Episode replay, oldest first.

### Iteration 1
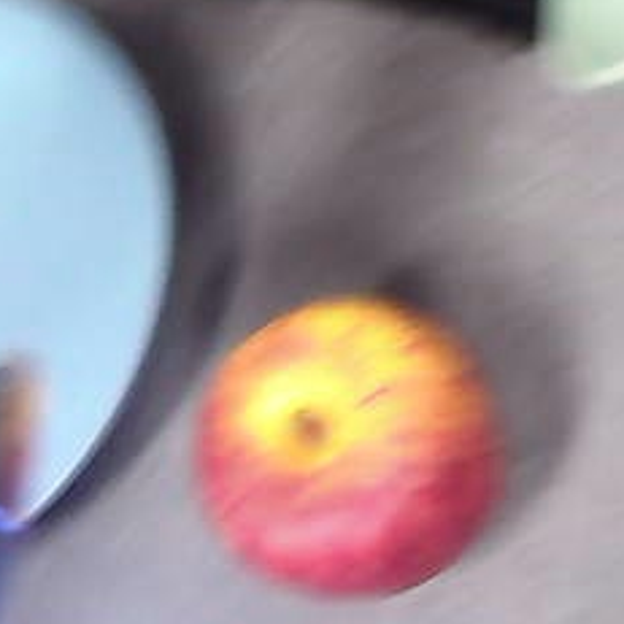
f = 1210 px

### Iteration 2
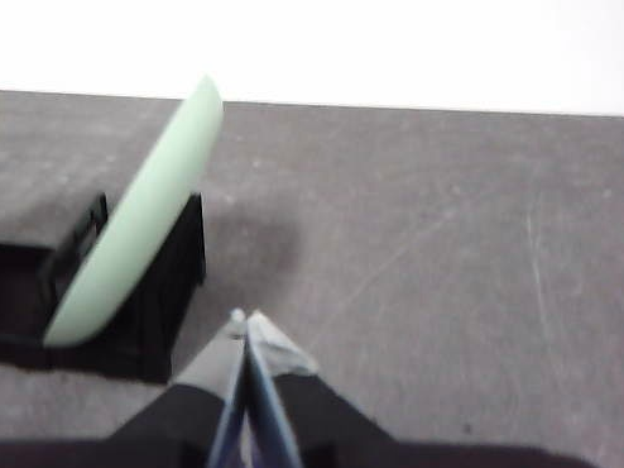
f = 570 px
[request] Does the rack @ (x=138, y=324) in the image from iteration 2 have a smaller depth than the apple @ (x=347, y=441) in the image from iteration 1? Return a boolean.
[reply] False
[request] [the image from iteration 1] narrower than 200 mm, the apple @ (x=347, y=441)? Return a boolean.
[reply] True
